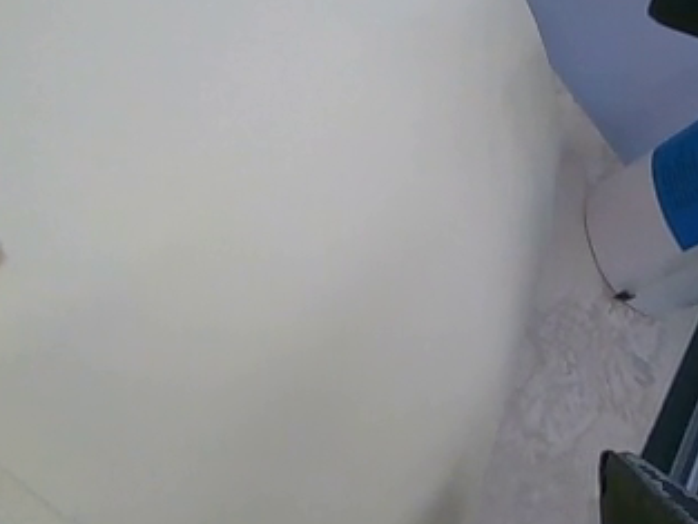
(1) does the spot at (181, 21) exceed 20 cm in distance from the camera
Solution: No.
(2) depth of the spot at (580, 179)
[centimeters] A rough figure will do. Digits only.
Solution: 62
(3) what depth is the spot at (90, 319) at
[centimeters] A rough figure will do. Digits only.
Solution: 10
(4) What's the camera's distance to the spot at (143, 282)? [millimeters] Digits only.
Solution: 111
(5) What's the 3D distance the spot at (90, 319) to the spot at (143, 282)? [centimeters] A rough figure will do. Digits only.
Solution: 1
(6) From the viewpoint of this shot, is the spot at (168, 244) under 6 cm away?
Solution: No.
